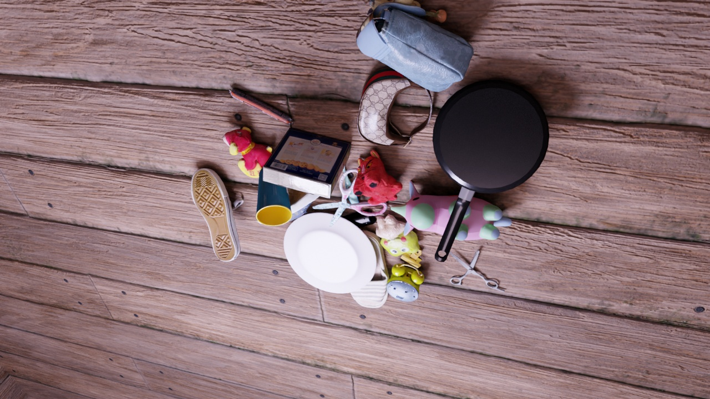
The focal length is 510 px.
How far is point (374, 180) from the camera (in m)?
1.047
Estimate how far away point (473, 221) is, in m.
1.000
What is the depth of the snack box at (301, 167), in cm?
105.4
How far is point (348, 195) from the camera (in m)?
1.141
